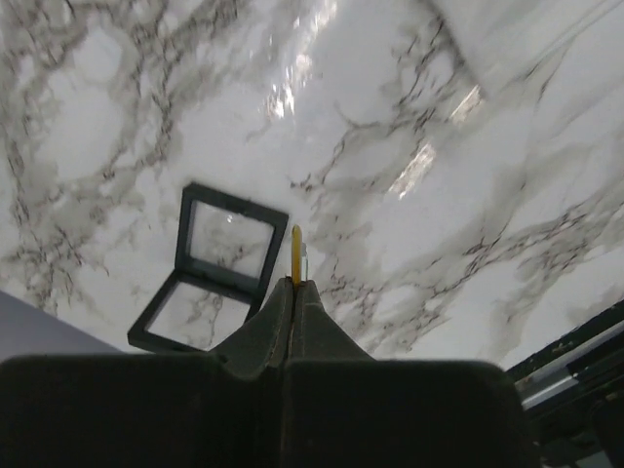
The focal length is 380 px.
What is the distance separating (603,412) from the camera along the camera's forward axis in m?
0.284

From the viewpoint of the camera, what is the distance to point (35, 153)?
255 millimetres

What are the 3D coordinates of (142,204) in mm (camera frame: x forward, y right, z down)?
(264, -119, -24)

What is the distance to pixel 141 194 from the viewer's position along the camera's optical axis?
0.259 metres

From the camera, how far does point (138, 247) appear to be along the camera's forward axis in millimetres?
286

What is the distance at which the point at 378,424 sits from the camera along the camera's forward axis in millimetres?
30

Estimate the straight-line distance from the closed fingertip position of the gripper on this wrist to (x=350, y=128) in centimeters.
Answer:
10.7

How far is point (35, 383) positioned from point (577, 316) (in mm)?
310

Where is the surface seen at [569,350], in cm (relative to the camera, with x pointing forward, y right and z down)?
(28.0, 18.9, 8.3)

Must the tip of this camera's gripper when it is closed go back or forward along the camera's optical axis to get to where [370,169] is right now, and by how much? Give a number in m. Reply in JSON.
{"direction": "forward", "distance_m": 0.076}

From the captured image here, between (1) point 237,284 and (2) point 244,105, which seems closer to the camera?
(2) point 244,105

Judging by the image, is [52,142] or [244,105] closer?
[244,105]

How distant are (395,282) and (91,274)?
0.243m

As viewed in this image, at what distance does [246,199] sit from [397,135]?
10.3 centimetres

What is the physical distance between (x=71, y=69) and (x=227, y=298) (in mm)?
183

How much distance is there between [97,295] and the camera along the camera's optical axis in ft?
1.060

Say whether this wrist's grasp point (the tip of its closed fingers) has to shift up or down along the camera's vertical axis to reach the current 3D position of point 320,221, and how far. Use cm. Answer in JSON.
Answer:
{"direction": "up", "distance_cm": 3.0}

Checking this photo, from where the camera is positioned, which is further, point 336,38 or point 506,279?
point 506,279

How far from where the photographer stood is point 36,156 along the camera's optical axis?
256 millimetres

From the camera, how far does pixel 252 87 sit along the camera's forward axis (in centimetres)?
21.0

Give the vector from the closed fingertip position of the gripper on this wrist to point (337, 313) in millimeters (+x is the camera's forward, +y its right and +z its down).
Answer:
(143, 24, 38)

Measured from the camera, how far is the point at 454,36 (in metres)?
0.182

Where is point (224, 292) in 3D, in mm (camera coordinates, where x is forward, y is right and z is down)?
(282, -66, 40)

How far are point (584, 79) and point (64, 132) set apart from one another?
29.8 cm

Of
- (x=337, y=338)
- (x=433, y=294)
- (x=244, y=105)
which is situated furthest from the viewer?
(x=433, y=294)

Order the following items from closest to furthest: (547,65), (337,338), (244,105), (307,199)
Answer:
(337,338)
(547,65)
(244,105)
(307,199)

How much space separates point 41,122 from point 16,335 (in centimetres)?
22.0
